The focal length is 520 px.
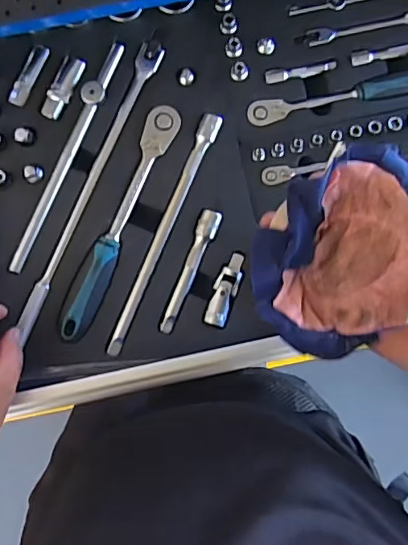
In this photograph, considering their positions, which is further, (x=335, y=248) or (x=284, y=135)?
(x=284, y=135)

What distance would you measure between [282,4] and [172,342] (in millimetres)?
367

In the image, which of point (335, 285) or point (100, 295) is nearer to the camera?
point (335, 285)

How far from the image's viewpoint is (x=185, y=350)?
1.628 ft

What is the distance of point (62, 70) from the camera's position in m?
0.521

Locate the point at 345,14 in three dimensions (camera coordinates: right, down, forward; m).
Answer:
(0.146, -0.267, 0.521)

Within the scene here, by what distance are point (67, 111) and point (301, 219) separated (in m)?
0.289

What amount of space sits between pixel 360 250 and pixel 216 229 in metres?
0.173

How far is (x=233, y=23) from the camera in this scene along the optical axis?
0.518 m

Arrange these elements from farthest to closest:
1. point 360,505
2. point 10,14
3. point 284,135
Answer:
point 284,135, point 10,14, point 360,505

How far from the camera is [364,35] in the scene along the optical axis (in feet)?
1.692

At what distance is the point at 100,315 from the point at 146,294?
48 millimetres

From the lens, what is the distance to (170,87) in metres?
0.518

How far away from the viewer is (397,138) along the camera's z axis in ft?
1.649

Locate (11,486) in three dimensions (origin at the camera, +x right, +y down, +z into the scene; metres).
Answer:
(-0.210, 0.232, 0.589)

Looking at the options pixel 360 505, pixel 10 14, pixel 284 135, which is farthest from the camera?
pixel 284 135

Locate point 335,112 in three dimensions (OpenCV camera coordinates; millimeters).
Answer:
(131, -160, 510)

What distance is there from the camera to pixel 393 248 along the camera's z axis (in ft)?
1.162

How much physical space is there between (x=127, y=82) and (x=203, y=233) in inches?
6.88

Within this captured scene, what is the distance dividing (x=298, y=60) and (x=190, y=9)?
0.124 m

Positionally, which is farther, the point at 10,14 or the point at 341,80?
the point at 341,80

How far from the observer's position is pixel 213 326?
1.632 ft

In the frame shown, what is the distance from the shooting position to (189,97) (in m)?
0.516
